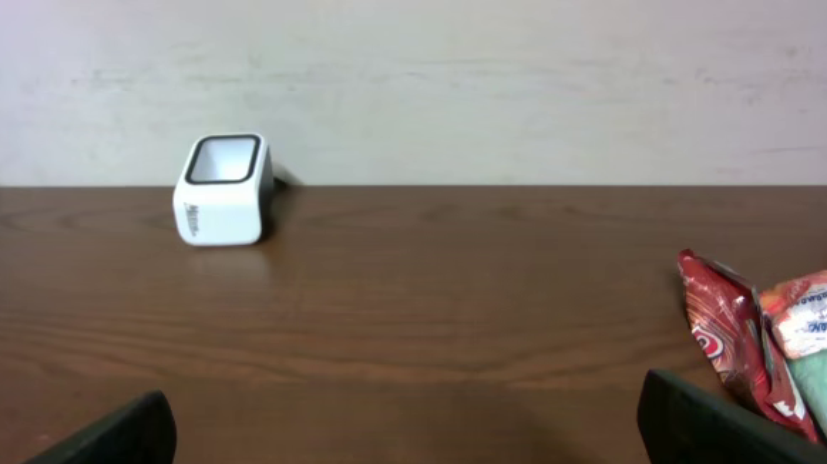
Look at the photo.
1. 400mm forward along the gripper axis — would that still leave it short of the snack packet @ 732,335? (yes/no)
no
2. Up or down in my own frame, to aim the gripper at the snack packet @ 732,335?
down
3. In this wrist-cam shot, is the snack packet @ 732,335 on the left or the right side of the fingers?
right
